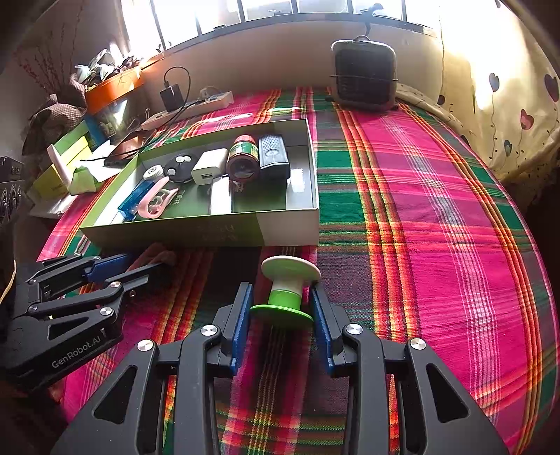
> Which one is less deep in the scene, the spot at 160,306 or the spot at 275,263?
the spot at 275,263
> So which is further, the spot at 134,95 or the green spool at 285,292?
the spot at 134,95
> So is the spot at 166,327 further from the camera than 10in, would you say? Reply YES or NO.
NO
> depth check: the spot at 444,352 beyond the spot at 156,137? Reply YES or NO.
NO
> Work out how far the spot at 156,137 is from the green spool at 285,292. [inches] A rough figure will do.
18in
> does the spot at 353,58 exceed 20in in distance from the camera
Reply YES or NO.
NO
